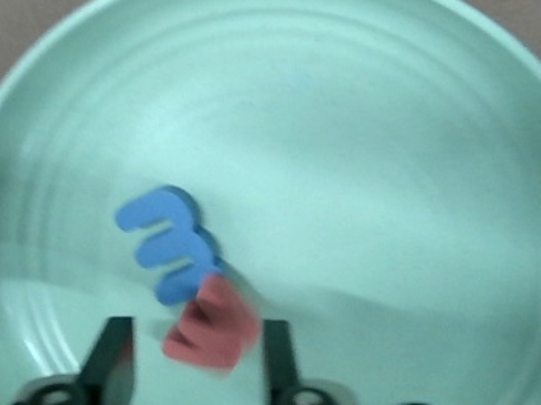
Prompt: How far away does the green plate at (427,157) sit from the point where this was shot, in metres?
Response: 0.179

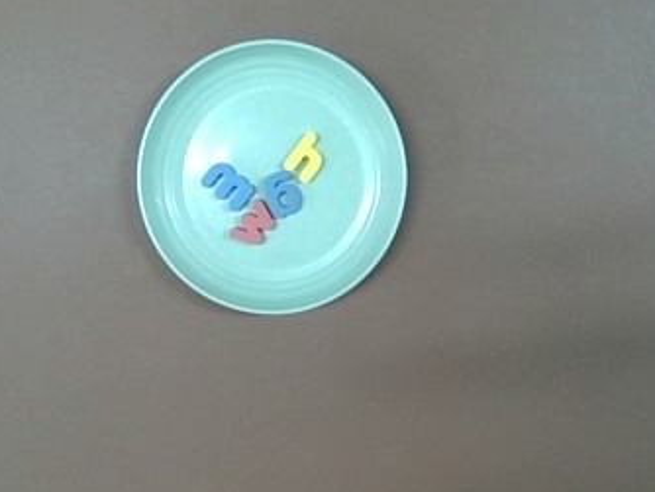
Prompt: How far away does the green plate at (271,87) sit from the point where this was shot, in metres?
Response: 0.582

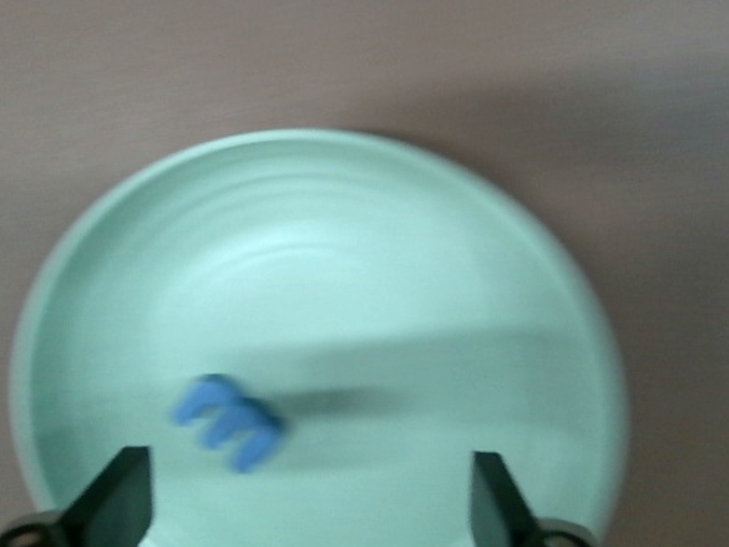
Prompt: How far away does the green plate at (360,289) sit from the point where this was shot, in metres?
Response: 0.197

